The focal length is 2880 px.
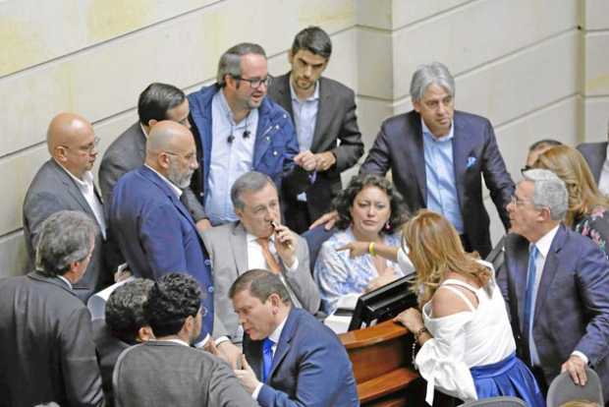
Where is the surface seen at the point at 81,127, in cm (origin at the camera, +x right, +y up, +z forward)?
(-103, 35, 1323)

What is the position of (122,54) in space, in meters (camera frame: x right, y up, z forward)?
(-0.94, 0.77, 14.84)

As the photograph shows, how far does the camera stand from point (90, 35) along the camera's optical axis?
570 inches

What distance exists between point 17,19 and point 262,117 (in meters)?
1.48

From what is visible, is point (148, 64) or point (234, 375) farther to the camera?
point (148, 64)

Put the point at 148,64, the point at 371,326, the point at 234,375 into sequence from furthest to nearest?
the point at 148,64 > the point at 371,326 > the point at 234,375

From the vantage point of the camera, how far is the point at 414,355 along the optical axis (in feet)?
41.5

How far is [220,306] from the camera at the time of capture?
42.6ft

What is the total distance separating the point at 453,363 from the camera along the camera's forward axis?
12.1m

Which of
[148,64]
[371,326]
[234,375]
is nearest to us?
[234,375]

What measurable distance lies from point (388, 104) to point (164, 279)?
6863 millimetres

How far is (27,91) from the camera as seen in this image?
14.0m

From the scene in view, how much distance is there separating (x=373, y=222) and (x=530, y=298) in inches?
45.3

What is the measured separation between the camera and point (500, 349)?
1236cm

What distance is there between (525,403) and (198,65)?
476 cm

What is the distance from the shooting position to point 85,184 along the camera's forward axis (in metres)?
13.4

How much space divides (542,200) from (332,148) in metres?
2.92

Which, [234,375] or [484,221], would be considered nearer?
[234,375]

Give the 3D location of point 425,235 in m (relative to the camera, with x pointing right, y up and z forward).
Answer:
(0.51, -0.14, 12.20)

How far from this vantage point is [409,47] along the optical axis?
685 inches

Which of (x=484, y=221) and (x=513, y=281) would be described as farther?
(x=484, y=221)

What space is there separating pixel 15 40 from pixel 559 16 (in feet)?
20.2

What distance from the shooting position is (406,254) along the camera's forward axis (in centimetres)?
1327
